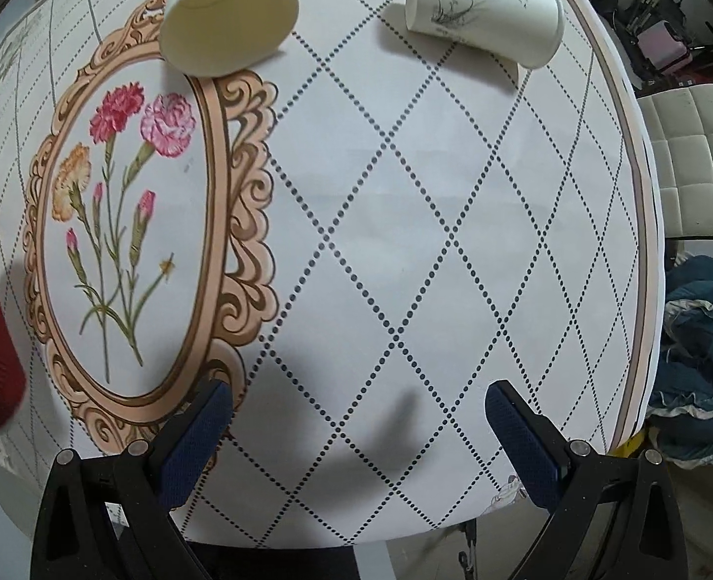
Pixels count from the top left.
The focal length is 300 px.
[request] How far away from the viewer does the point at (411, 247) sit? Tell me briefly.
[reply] It's roughly 16.0 centimeters from the lens.
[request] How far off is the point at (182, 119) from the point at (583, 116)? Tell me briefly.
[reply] Just about 29.6 centimeters.
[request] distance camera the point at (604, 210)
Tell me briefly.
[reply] It's roughly 17.8 centimeters from the lens.
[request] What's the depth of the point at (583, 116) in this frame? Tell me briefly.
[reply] The depth is 17.0 centimeters.
